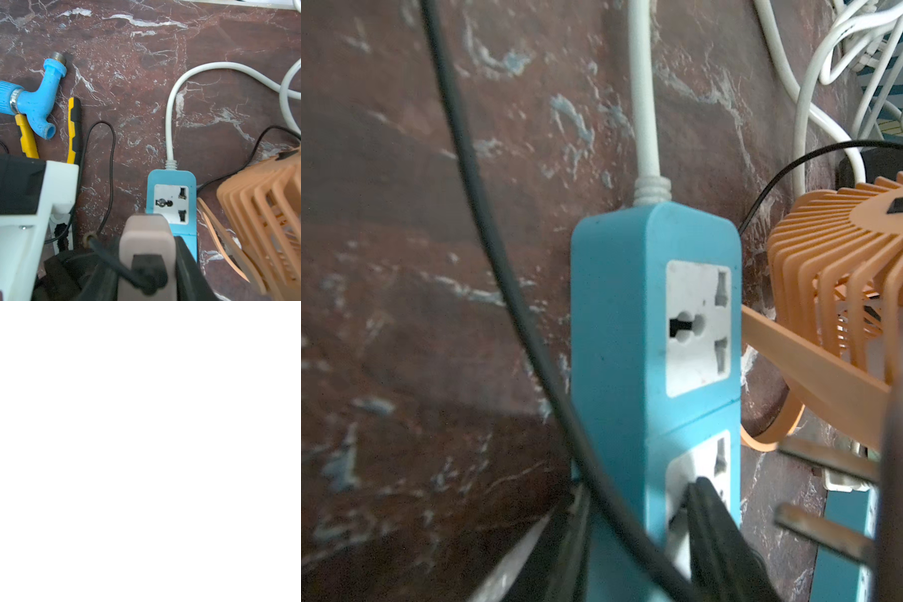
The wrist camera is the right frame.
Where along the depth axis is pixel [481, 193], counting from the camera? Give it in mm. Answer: 86
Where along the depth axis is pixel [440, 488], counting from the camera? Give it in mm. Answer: 81
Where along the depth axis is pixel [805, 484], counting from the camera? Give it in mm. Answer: 244
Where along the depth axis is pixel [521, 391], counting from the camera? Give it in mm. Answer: 94
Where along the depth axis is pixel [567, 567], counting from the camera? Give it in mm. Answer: 66
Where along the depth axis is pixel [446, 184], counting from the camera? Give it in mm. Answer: 81
